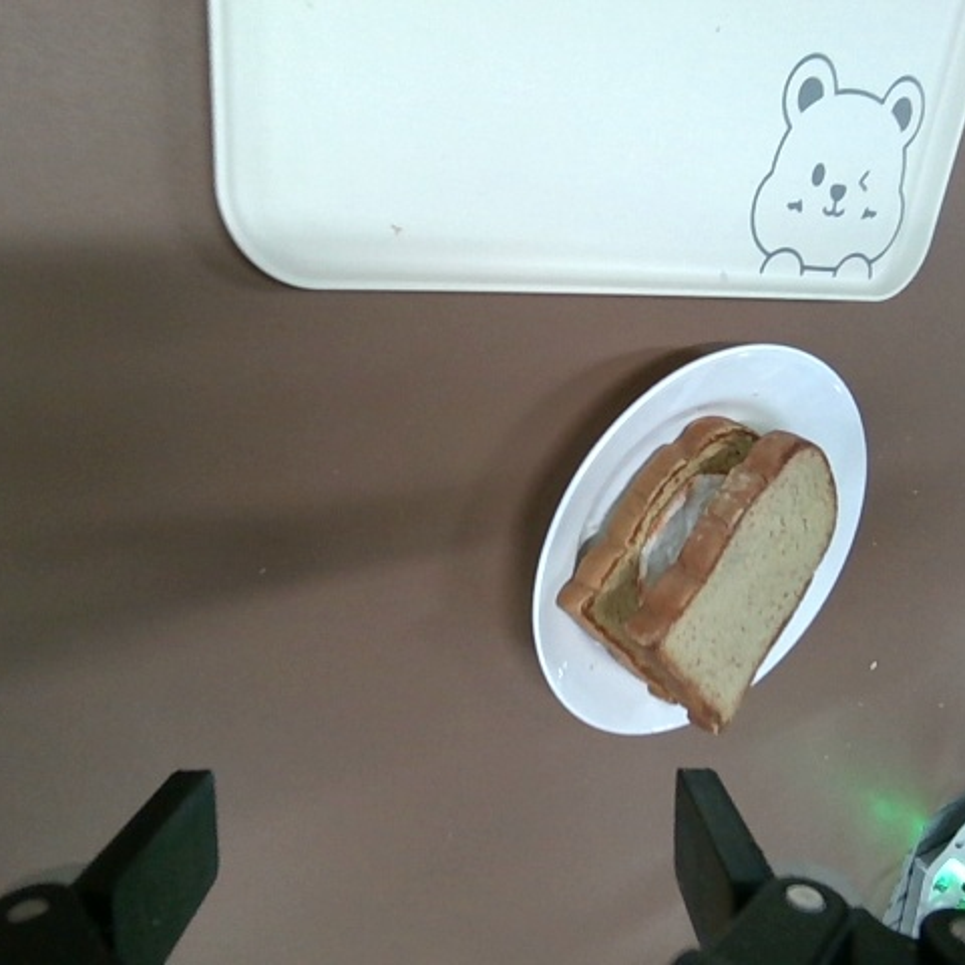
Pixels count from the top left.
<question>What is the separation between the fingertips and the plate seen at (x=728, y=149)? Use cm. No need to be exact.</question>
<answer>31 cm</answer>
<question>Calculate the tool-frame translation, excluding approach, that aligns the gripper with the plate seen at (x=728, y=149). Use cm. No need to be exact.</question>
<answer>right: 11 cm, up: 20 cm</answer>
